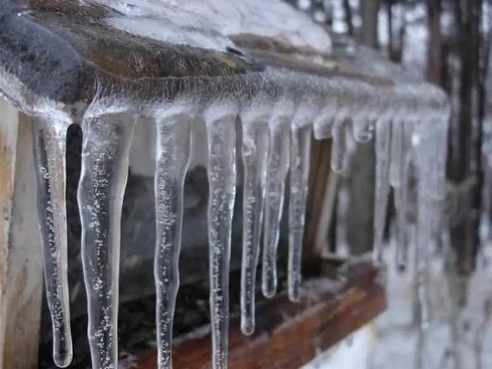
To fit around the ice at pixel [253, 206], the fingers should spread 11 millimetres.
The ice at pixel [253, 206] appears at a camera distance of 568 millimetres.
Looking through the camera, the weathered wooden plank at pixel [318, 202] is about 771 millimetres away.
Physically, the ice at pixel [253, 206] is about 135 millimetres in length.
